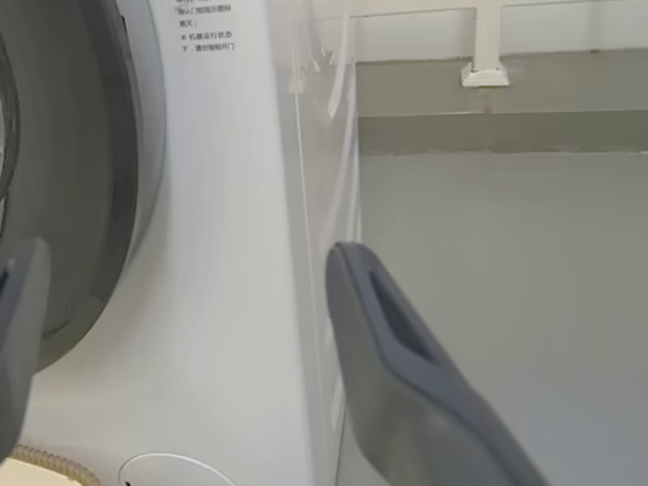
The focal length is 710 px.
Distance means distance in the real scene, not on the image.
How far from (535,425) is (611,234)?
1.211 feet

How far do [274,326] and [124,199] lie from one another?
0.465ft

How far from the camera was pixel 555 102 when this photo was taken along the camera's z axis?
1.162m

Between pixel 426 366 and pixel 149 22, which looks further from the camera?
pixel 149 22

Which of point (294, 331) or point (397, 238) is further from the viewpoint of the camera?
point (397, 238)

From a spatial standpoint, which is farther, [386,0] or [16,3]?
[386,0]

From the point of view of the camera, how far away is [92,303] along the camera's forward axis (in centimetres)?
39.9

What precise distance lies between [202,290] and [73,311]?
3.33 inches

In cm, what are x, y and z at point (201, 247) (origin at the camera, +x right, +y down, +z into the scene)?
(-7.4, 0.4, 43.1)

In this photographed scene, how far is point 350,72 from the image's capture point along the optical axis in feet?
2.325

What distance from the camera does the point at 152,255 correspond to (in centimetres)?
43.9

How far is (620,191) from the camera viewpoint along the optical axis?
3.632 feet

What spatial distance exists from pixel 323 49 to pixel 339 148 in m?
0.126

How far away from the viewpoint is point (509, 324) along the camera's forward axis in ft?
2.866

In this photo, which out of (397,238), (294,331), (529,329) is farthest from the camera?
(397,238)

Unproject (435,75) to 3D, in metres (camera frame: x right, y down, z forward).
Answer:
(0.188, -0.285, 1.226)

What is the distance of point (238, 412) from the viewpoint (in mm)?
506

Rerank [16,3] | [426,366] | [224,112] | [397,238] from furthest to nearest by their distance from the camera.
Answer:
[397,238] → [224,112] → [16,3] → [426,366]

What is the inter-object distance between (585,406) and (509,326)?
126 mm

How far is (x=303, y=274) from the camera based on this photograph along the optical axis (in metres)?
0.454

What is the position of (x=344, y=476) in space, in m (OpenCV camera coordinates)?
(0.016, 0.212, 0.693)

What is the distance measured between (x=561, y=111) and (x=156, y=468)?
0.856m

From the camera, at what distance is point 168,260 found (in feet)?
1.440
